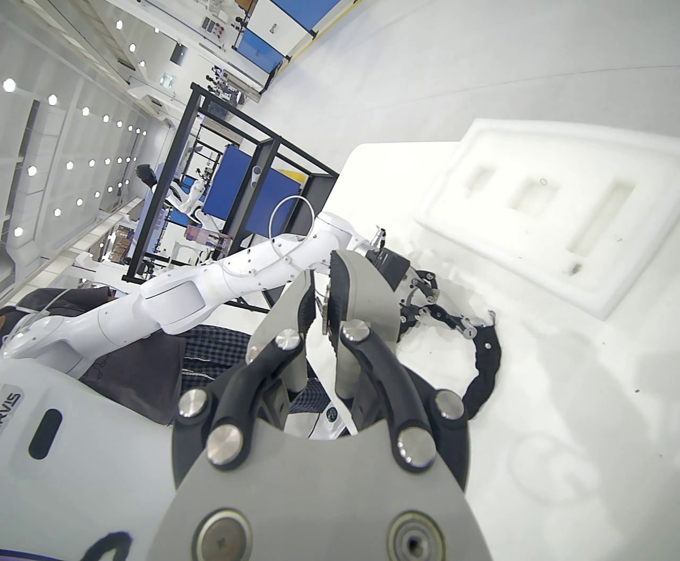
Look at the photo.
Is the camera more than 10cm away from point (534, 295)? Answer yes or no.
yes
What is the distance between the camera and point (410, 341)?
It's 45.4cm away.
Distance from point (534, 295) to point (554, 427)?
Estimated: 15.8cm.
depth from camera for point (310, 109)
Its depth is about 296.3cm.
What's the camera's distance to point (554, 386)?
27.8cm or so.
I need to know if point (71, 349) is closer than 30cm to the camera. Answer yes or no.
no
